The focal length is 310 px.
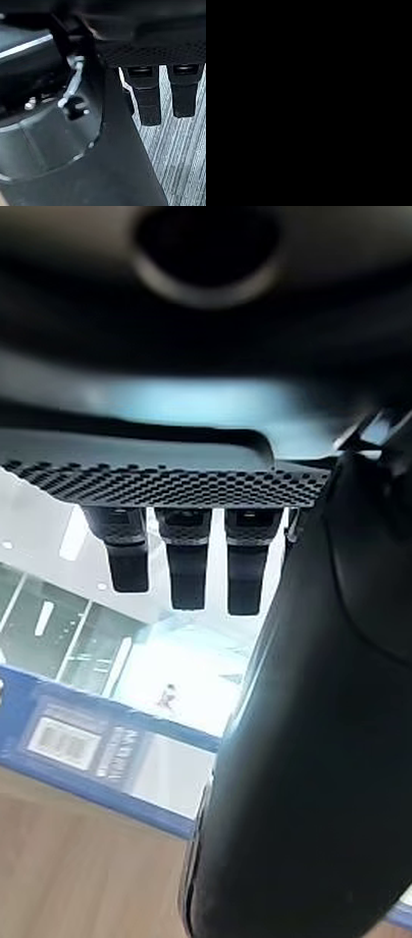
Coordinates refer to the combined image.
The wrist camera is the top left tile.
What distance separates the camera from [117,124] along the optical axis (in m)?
0.07

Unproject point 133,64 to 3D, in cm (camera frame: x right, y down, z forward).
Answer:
(0.8, -0.9, 7.7)

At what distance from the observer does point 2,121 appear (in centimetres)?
6.0

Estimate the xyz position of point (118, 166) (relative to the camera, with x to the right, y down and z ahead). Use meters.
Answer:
(0.004, 0.014, 0.068)

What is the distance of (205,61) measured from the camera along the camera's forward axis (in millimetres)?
74

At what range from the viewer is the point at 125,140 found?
7.0cm

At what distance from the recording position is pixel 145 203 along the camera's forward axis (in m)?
0.07

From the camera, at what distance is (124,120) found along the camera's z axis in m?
0.07

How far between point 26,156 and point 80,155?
1.0cm

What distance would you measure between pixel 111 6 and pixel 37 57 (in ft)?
0.05

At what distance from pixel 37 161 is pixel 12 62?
1.9 centimetres

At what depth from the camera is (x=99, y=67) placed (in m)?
0.07

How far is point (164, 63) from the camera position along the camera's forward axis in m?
0.08

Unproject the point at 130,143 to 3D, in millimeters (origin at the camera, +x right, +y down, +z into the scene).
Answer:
(6, 9, 71)

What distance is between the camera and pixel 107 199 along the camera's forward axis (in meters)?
0.07
